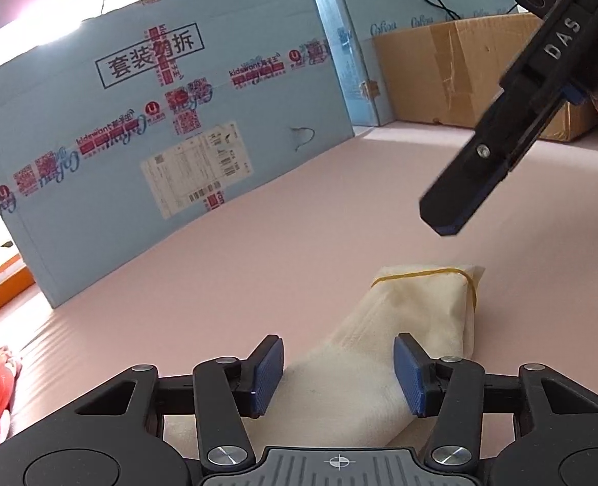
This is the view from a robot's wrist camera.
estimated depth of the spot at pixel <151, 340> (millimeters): 264
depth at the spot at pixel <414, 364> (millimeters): 111
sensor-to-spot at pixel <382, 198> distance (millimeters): 343
